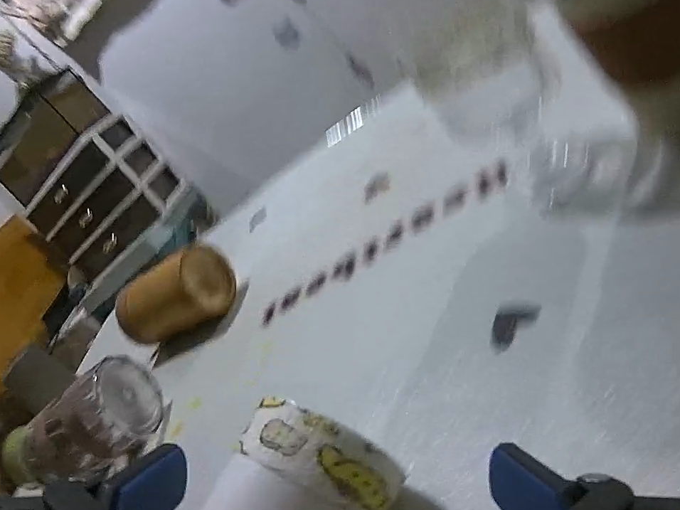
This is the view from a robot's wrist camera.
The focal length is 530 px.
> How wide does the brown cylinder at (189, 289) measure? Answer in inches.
2.7
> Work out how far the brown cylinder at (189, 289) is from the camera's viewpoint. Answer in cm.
45.4
